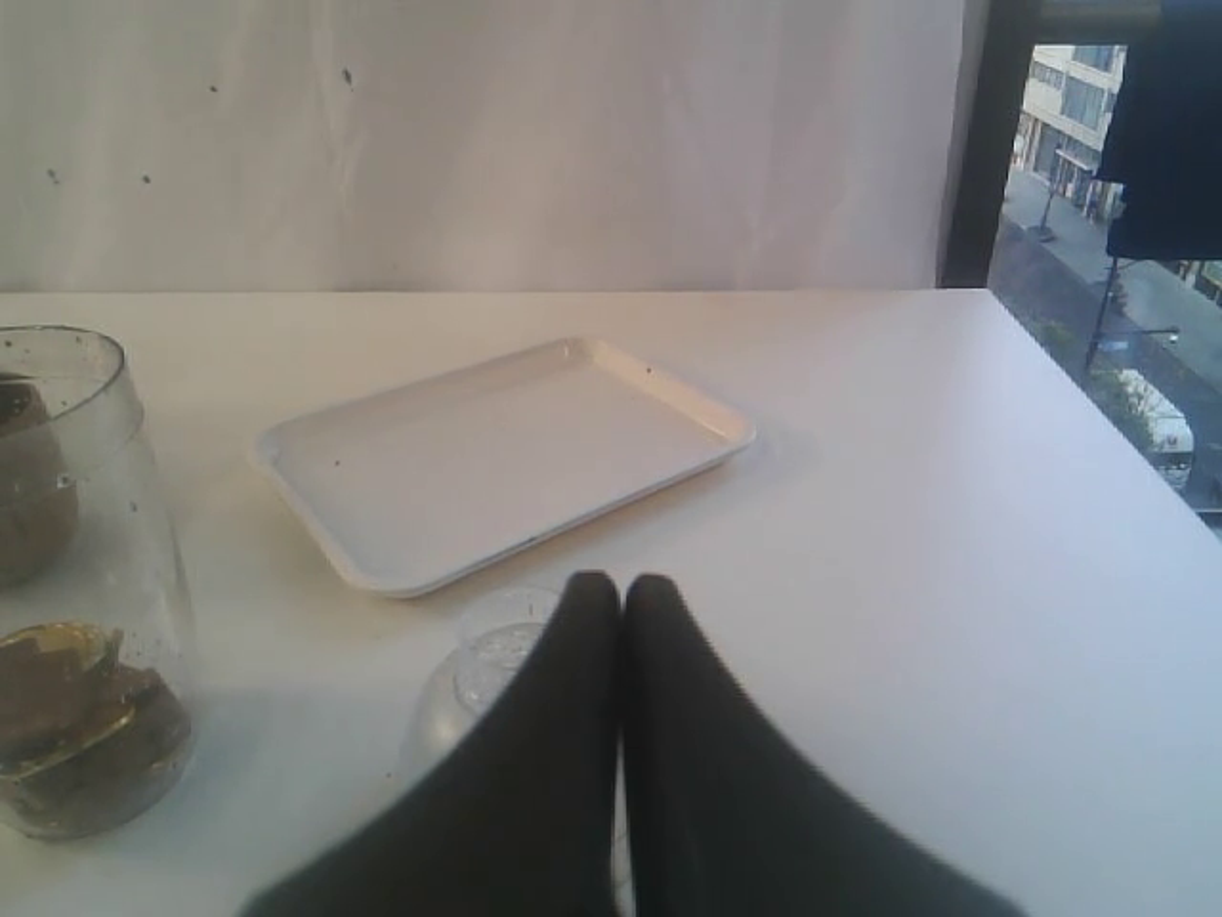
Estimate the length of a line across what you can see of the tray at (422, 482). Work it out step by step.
Actual size ~ 23.6 cm
Opposite edges: (305, 523), (700, 391)
Size in the image = sqrt((700 - 305)**2 + (523 - 391)**2) = 416 px
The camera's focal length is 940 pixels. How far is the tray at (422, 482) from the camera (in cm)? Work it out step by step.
Depth = focal length * actual size / size in the image = 940 * 23.6 / 416 = 53.3 cm
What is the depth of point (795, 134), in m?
0.682
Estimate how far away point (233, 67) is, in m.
0.655
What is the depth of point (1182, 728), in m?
0.345
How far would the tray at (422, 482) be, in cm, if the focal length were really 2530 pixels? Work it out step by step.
Depth = focal length * actual size / size in the image = 2530 * 23.6 / 416 = 143.5 cm
